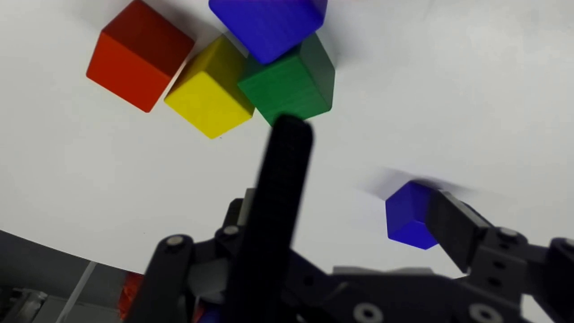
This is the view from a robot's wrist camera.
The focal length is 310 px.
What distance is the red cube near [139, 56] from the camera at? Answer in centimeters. 20.7 centimeters.
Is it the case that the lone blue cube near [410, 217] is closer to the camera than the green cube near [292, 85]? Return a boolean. False
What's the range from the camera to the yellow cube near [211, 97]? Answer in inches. 8.8 inches.
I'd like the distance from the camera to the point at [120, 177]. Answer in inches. 17.1 inches.
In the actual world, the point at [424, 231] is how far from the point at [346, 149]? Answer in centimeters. 12.1 centimeters.
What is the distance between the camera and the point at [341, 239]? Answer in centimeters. 47.4 centimeters.
